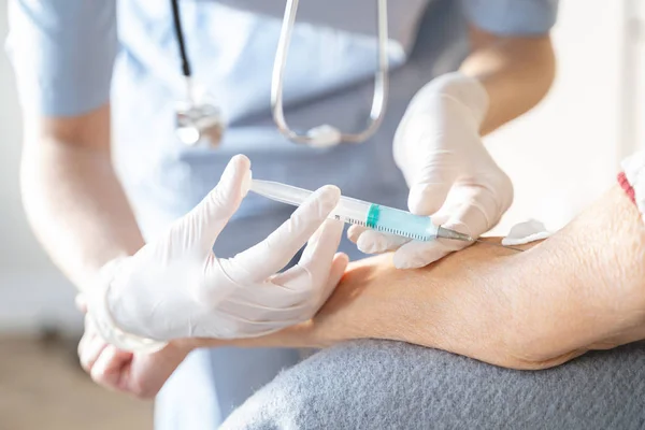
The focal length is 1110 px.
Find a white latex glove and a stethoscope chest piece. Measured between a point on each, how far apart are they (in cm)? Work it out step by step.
White latex glove: at (224, 285), depth ≈ 73.7 cm
Stethoscope chest piece: at (199, 125), depth ≈ 93.4 cm
Gap in the image plane ≈ 12.8 cm
Depth gap = 93.4 - 73.7 = 19.7 cm
Total distance = √(gap in the image plane² + depth gap²) = √(12.8² + 19.7²) = 23.5 cm
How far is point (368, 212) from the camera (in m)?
0.73
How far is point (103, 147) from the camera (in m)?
1.00
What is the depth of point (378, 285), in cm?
76.9
